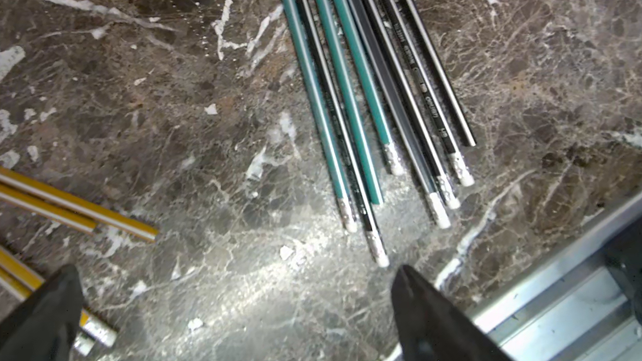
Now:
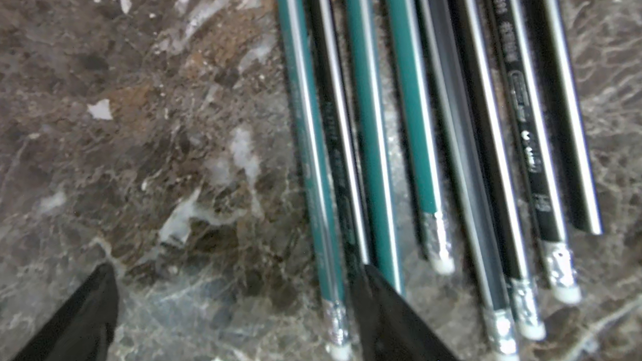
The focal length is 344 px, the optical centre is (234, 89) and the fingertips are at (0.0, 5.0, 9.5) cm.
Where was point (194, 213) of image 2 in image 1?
[263, 160]
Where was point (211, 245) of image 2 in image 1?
[274, 177]
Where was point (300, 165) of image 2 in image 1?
[316, 128]
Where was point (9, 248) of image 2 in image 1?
[164, 190]
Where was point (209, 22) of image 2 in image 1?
[262, 60]
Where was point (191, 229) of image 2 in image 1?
[263, 169]
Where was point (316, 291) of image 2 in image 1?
[335, 198]
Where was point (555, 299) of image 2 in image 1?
[463, 187]
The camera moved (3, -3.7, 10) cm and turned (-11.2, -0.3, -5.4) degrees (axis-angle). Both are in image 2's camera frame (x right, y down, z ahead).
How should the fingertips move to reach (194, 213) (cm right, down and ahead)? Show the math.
Match in image 1: (263, 160)
Lens distortion: small
With the camera's turn undone = (263, 160) rotated by (11.2, 0.3, 5.4) degrees = (261, 94)
Parallax in y = 94 - 213 = -119 px
Pixels from centre = 94 - 89 = 5 px
Depth = (focal length * move down - pixels from centre * move ahead) / parallax = (344 * (-3.7) - 5 * 10) / (-119) = (-1272.8 - 50) / (-119) = -1322.8 / (-119) = 11.1 cm
Right of the camera ≈ -1.3 cm
Down from the camera ≈ 3.7 cm
From the fingertips = (right, down, depth) - fingertips = (-1.3, 3.7, 11.1) - (0.0, 5.0, 9.5) = (-1.3, -1.3, 1.6) cm
If I closed now, would that point be between the fingertips? no
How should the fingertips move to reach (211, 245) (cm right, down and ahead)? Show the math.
Match in image 1: (274, 177)
Lens distortion: small
With the camera's turn undone = (274, 177) rotated by (11.2, 0.3, 5.4) degrees = (269, 111)
Parallax in y = 111 - 245 = -134 px
Pixels from centre = 111 - 89 = 22 px
Depth = (focal length * move down - pixels from centre * move ahead) / parallax = (344 * (-3.7) - 22 * 10) / (-134) = (-1272.8 - 220) / (-134) = -1492.8 / (-134) = 11.1 cm
Right of the camera ≈ -0.7 cm
Down from the camera ≈ 4.7 cm
From the fingertips = (right, down, depth) - fingertips = (-0.7, 4.7, 11.1) - (0.0, 5.0, 9.5) = (-0.7, -0.3, 1.6) cm
If I closed now, would that point be between the fingertips? no
